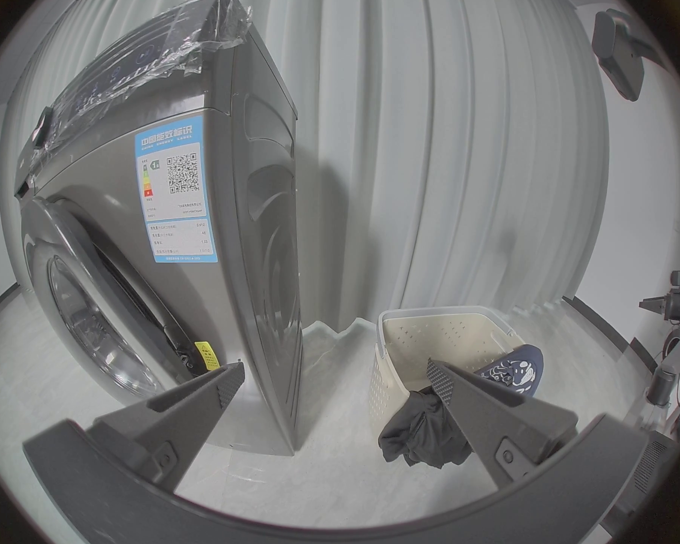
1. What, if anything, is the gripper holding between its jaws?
Nothing
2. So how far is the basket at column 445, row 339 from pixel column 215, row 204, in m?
about 0.664 m
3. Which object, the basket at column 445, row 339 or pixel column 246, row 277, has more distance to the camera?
the basket at column 445, row 339
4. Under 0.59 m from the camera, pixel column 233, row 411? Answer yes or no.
yes
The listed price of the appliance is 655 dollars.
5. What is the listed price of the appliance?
The listed price of the appliance is 655 dollars.
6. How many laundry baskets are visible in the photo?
There is one laundry basket visible.
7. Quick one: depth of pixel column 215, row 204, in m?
about 0.120 m
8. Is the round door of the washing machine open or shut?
The round door of the washing machine is open.
